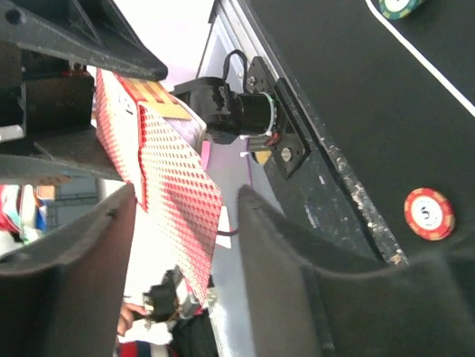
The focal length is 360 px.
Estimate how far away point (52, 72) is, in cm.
22.9
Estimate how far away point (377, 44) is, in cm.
34.1
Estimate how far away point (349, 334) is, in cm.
5.2
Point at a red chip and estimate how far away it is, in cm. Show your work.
Location: (430, 219)
Edges: (429, 189), (429, 239)
Apparent size = 239 - 189 = 50 px
True size ≈ 4.2 cm
Depth = focal length × true size / apparent size = 360 × 4.2 / 50 = 30.2 cm
